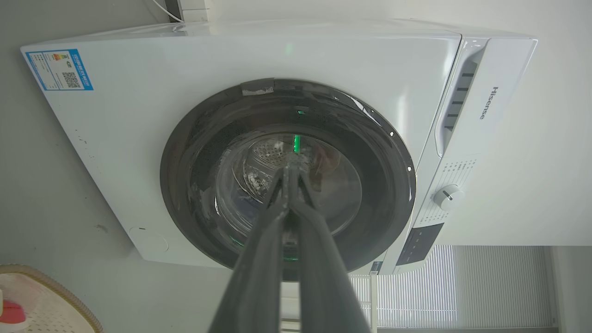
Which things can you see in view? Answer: I can see a washing machine, my gripper, part of a light-coloured container with something red in it, and window blinds.
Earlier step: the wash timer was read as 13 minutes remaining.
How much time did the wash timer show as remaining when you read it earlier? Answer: 13 minutes
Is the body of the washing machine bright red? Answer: No, the body of the washing machine is white.
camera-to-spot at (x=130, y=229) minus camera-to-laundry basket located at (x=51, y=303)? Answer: About 25.9 cm
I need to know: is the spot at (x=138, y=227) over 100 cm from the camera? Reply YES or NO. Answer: NO
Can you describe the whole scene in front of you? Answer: I see a white front-loading washing machine with a round dark-rimmed door, and it appears turned on its side in my view. My gripper is in front of the door. A light-coloured container with something red in it is at the lower left, and there is a window with blinds at the lower right.
